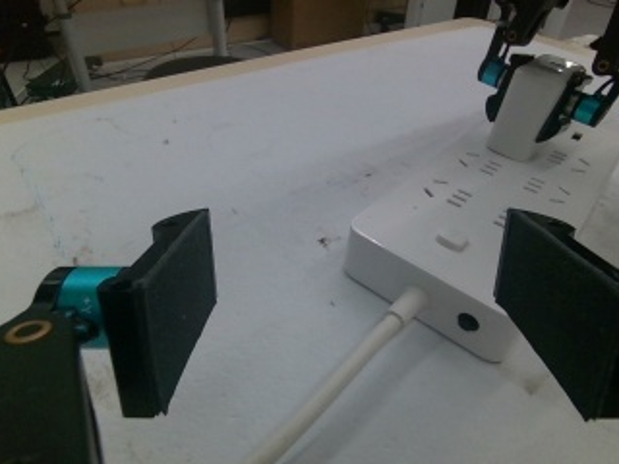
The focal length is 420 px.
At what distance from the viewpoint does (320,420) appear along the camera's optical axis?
0.509 feet

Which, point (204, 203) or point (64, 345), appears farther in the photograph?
point (204, 203)

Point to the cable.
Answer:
(345, 377)

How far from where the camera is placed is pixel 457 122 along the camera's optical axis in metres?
0.352

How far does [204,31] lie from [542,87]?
180.5 centimetres

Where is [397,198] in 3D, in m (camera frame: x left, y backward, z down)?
(-0.045, -0.213, -0.017)

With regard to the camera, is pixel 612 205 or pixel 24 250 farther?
pixel 612 205

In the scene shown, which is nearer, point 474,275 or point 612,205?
point 474,275

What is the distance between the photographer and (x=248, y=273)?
0.211 metres

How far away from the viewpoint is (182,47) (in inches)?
90.46

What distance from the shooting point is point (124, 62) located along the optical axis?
2.203m

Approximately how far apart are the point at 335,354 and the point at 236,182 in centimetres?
13.9

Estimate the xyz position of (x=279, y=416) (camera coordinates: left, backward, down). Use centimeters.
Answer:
(1.1, -15.6, 6.9)

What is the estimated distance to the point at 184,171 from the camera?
28.1 centimetres

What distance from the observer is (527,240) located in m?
0.094

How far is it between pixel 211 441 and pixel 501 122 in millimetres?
225

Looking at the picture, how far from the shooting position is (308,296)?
201mm

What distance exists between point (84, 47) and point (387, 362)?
1.750m
